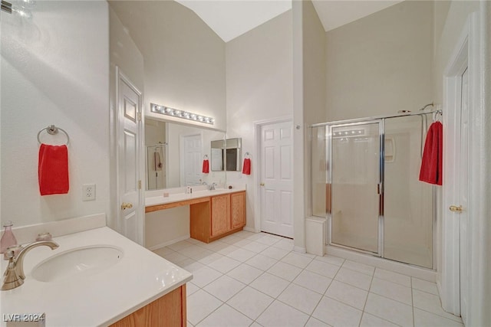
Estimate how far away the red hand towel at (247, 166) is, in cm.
376.4
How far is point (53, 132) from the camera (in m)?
1.306
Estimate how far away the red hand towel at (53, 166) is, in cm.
127.1
